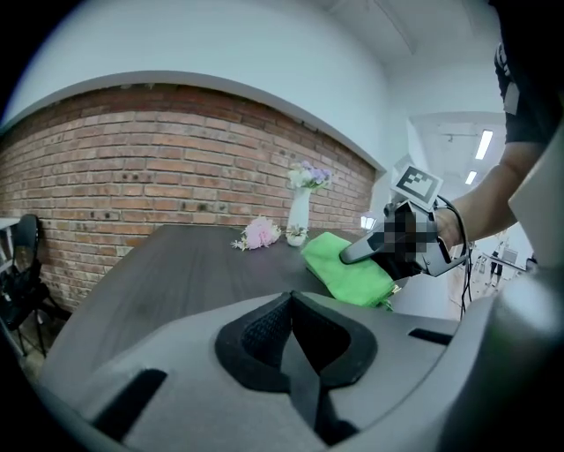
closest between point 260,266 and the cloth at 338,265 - the cloth at 338,265
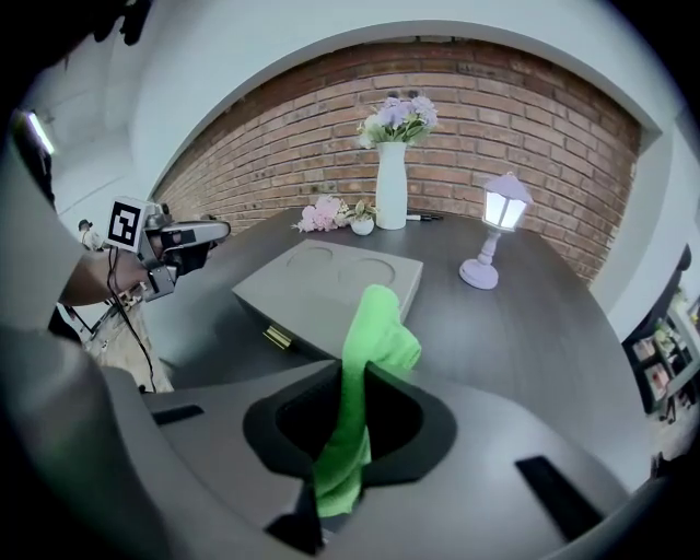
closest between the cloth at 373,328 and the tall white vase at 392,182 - the cloth
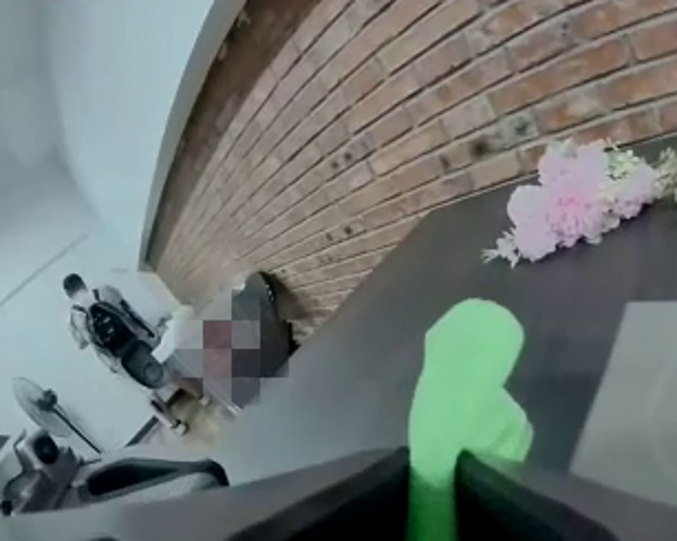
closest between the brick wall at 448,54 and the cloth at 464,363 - the cloth
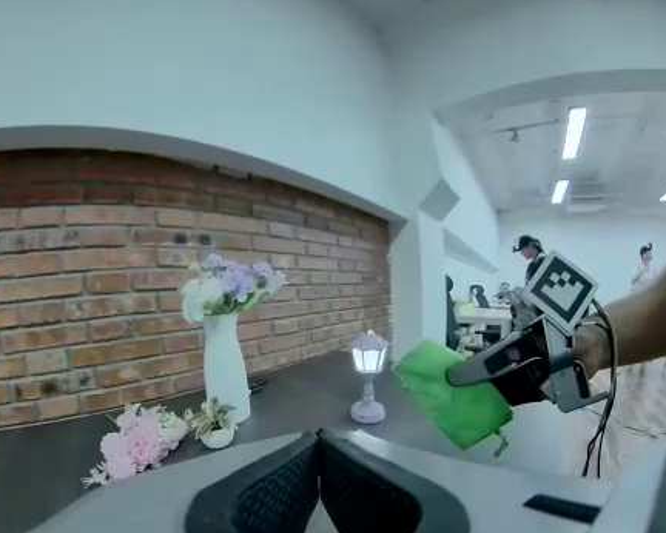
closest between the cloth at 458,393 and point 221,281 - the cloth at 458,393
